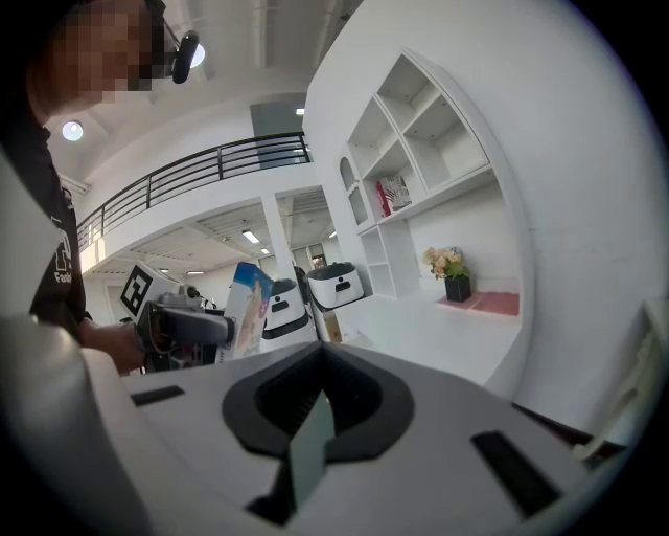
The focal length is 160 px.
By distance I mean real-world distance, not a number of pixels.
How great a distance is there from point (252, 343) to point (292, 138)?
3540mm

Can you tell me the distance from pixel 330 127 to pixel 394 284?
74.16 inches

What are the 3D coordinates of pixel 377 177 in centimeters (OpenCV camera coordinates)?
(33.4, -59.9, 97.7)

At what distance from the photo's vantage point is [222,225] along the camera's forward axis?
310.6cm

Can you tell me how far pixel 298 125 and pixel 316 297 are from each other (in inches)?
136.51

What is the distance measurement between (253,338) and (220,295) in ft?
22.175

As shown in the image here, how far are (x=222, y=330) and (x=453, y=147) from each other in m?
1.043

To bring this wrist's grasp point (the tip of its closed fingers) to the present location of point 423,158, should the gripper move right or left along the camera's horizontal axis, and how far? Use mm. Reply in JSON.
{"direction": "right", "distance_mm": 440}

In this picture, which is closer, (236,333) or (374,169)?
(236,333)

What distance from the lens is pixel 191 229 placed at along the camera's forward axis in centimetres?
245.6

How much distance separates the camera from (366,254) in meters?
1.236

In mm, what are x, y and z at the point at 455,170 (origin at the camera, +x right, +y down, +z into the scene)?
(627, -472, 593)

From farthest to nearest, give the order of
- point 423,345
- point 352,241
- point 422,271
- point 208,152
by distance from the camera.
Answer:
point 208,152 → point 352,241 → point 422,271 → point 423,345

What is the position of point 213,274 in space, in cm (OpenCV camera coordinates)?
(-449.8, 38.2, 537.9)

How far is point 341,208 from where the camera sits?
1972mm

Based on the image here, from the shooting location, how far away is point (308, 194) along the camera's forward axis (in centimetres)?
287.7

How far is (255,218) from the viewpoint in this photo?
333.3cm

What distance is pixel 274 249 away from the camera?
2221 millimetres

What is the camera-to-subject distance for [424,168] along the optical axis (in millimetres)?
574

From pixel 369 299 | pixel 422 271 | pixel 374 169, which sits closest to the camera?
pixel 374 169

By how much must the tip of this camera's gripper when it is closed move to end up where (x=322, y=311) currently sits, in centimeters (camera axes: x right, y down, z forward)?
(-6.3, 43.3, 150.8)

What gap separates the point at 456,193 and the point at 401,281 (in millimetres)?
618

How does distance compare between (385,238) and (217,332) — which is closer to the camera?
(217,332)

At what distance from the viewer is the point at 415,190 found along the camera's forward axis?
0.882m

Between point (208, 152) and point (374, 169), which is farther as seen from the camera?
point (208, 152)

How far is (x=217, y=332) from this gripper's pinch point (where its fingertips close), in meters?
0.094

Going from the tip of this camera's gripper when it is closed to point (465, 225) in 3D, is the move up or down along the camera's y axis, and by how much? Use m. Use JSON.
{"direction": "up", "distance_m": 0.253}
